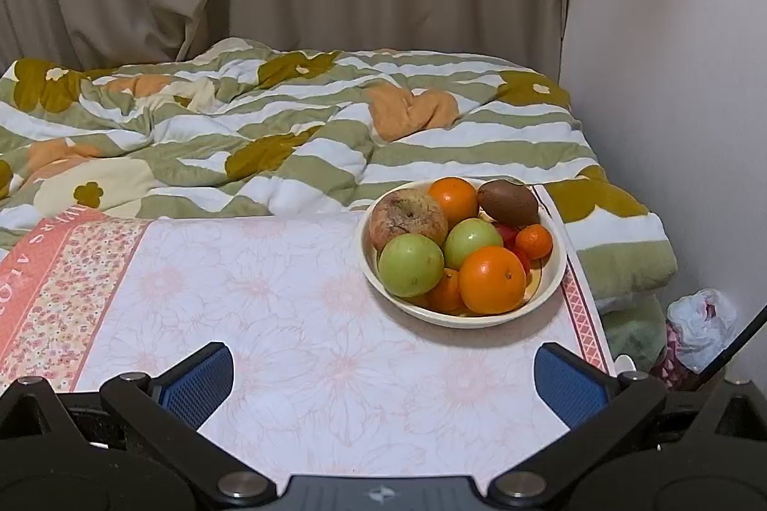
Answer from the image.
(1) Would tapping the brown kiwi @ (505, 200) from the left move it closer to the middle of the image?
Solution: No.
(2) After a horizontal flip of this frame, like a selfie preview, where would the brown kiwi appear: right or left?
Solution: Left.
